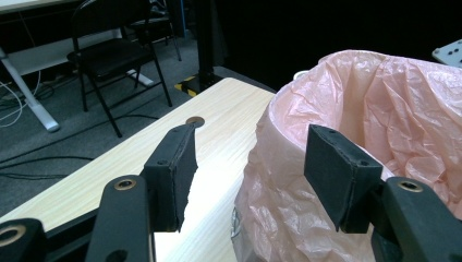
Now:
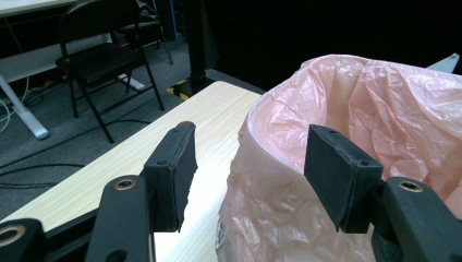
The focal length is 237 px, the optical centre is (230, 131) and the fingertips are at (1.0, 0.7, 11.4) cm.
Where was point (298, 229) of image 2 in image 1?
[318, 217]
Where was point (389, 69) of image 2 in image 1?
[408, 65]
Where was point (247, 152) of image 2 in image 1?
[268, 141]
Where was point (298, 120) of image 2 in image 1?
[316, 113]
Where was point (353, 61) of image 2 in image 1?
[371, 57]
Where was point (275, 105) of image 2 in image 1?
[293, 97]
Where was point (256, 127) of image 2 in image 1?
[277, 118]
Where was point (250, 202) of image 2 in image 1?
[268, 191]
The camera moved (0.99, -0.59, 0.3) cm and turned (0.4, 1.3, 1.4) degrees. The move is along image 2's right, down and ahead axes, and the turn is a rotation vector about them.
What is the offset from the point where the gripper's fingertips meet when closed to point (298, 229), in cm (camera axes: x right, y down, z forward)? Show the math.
Same point in image 1: (318, 217)
Lens distortion: small
Without the rotation = (318, 217) rotated by (-0.4, -1.3, -1.4) degrees = (314, 216)
Disparity in x = 314 − 298 = 16 px
Pixels from centre = 314 − 230 = 84 px
Depth = (focal length × move right − pixels from centre × move ahead) ÷ disparity = (237 × 0.99 − 84 × 0.3) ÷ 16 = (234.63 − 25.2) ÷ 16 = 209.43 ÷ 16 = 13.1 cm
Right of the camera = (x − centre x) × depth ÷ focal length = (298 − 230) × 13.1 ÷ 237 = 3.8 cm
Down from the camera = (y − centre y) × depth ÷ focal length = (229 − 131) × 13.1 ÷ 237 = 5.4 cm
Offset = (right, down, depth) − fingertips = (3.8, 5.4, 13.1) − (1.0, 0.7, 11.4) = (2.8, 4.7, 1.7) cm
Between the fingers? no
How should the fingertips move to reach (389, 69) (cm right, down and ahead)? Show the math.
Same point in image 1: (408, 65)
Lens distortion: small
Without the rotation = (408, 65) rotated by (-0.4, -1.3, -1.4) degrees = (398, 64)
Disparity in x = 398 − 389 = 9 px, too small to triangulate
Depth ≈ 21.7 cm
Right of the camera = (x − centre x) × depth ÷ focal length = (389 − 230) × 21.7 ÷ 237 = 14.6 cm
Down from the camera = (y − centre y) × depth ÷ focal length = (69 − 131) × 21.7 ÷ 237 = -5.7 cm
Offset = (right, down, depth) − fingertips = (14.6, -5.7, 21.7) − (1.0, 0.7, 11.4) = (13.6, -6.4, 10.3) cm
Between the fingers? no
